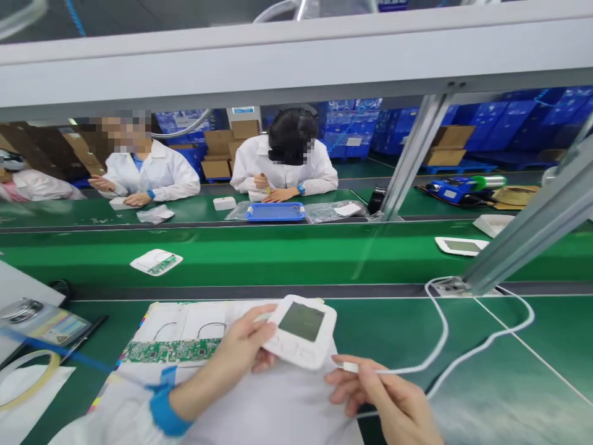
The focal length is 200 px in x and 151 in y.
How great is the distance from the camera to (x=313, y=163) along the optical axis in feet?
3.181

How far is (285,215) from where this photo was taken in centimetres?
74.1

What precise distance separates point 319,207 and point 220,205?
0.416 m

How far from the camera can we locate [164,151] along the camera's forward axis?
917 mm

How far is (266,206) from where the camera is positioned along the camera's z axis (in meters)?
0.810

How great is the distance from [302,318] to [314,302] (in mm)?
55

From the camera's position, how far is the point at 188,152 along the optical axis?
9.948 ft

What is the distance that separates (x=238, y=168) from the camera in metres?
0.920

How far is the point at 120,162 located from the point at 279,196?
2.822ft

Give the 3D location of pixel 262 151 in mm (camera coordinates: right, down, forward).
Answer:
(-163, -446, 917)

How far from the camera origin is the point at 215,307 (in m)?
0.373

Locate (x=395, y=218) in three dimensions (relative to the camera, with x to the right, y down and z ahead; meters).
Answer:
(0.334, -0.017, 0.737)

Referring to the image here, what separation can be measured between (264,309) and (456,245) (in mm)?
580

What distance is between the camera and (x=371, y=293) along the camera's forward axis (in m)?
0.472

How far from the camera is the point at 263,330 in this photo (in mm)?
277

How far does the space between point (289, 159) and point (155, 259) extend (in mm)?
610

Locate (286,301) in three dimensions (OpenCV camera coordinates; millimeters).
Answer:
(-20, 185, 348)
